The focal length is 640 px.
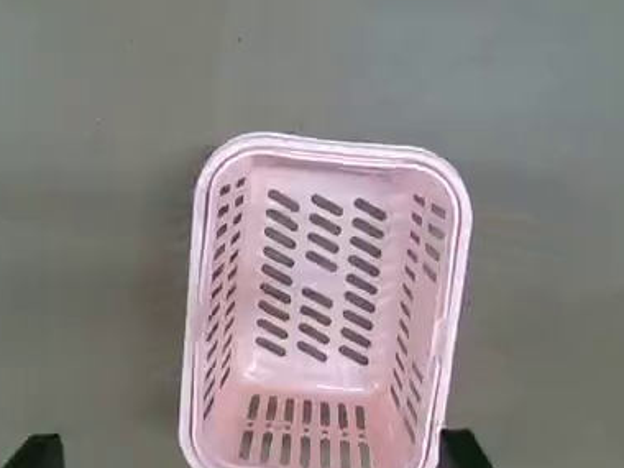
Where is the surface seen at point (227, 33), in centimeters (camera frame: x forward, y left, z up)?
(57.9, 7.8, 18.5)

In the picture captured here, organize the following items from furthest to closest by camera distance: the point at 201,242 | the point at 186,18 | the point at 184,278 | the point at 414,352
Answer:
the point at 184,278, the point at 186,18, the point at 414,352, the point at 201,242

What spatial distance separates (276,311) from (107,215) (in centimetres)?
18.8

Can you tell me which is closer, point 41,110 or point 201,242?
point 201,242

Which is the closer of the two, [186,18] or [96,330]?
[186,18]

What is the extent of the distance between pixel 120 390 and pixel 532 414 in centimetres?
41.2

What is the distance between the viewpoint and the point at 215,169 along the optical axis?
0.451 m

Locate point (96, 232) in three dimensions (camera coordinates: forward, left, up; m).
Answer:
(0.613, 0.210, 0.002)

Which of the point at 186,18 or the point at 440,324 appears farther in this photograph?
the point at 186,18

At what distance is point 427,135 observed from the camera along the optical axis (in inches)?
23.40

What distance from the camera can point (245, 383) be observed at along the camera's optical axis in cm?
62.9

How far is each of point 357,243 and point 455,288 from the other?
163mm

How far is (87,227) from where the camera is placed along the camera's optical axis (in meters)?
0.612

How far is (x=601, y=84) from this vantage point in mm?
585

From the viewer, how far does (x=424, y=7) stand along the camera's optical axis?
0.574m

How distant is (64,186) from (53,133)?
0.168 feet

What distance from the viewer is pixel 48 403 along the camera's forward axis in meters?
0.644

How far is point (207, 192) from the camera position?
455 millimetres

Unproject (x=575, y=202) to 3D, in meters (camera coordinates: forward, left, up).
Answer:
(0.604, -0.248, 0.030)

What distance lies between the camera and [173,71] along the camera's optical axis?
585 millimetres

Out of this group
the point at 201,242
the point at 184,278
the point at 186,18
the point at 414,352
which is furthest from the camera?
the point at 184,278

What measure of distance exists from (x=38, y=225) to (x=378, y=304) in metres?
0.340
